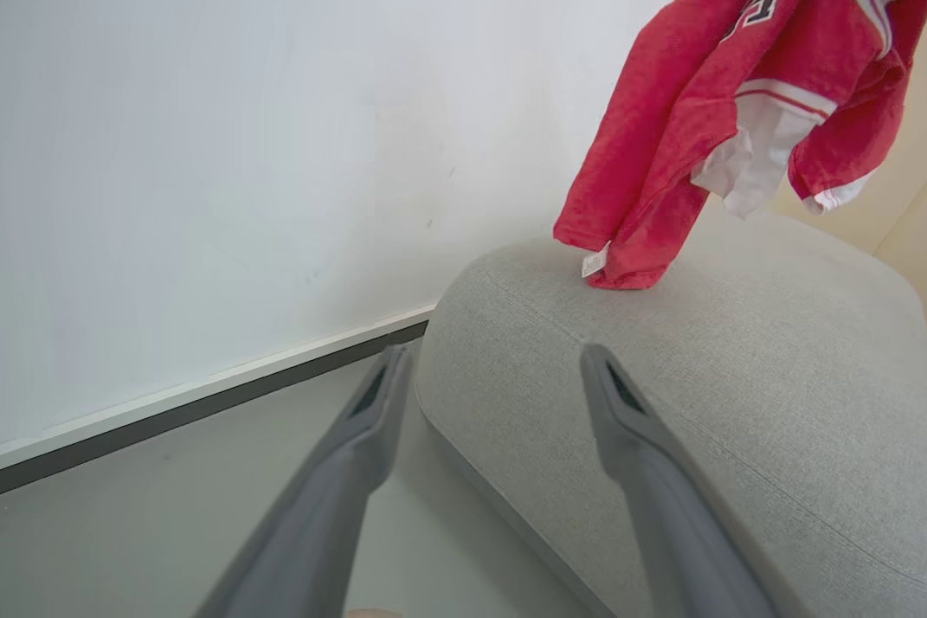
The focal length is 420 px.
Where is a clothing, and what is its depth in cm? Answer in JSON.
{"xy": [693, 125], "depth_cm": 31.8}
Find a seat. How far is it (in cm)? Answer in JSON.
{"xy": [753, 384], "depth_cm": 38.4}
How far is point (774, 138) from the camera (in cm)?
33.7
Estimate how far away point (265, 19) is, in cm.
39.6
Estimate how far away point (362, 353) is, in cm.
75.5
